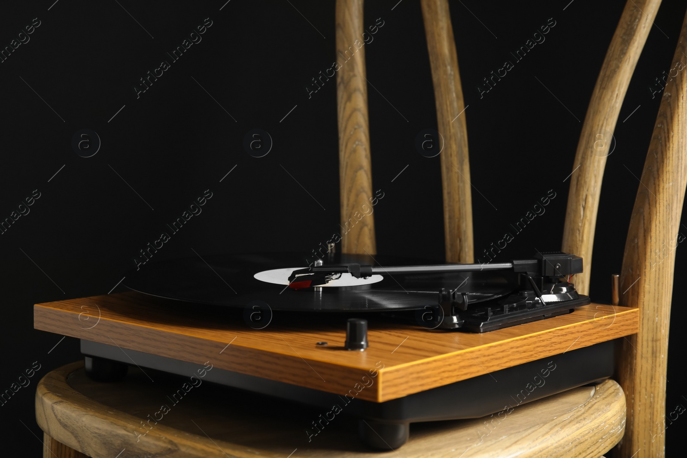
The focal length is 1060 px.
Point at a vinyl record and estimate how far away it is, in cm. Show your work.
Pixel: (330, 297)
Edges: (124, 281), (515, 286)
Apparent size = √((515 - 124)² + (286 - 281)²) = 391 px
True size ≈ 31.7 cm
Distance = focal length · true size / apparent size = 1060 · 31.7 / 391 = 85.9 cm
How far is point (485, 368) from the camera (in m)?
0.739
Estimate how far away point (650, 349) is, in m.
0.910
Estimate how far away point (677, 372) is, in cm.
112.8
